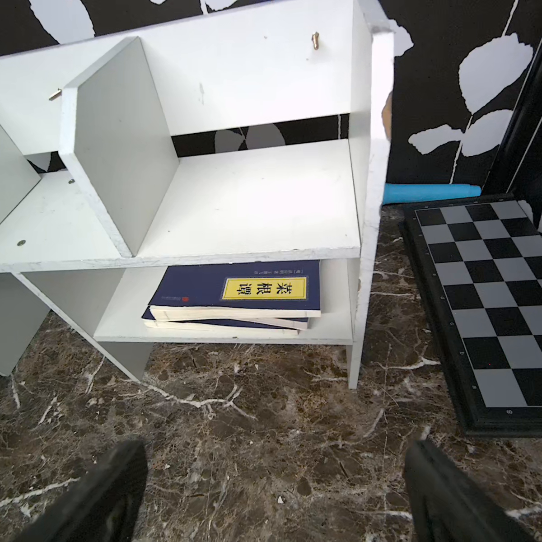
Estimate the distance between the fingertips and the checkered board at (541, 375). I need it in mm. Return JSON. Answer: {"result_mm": 393}
